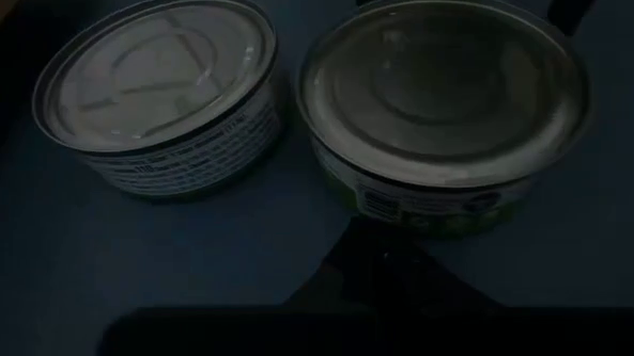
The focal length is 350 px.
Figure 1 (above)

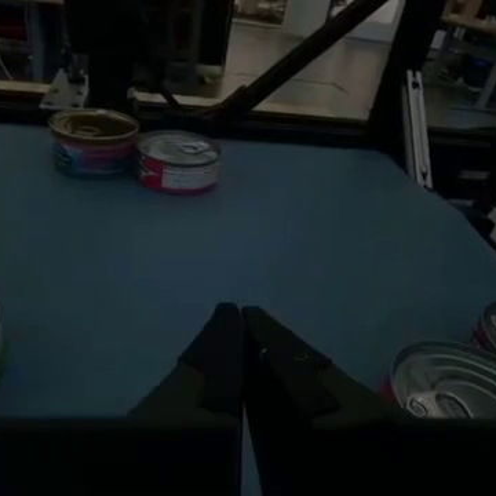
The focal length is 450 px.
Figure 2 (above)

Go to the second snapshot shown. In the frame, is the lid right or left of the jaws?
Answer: Right.
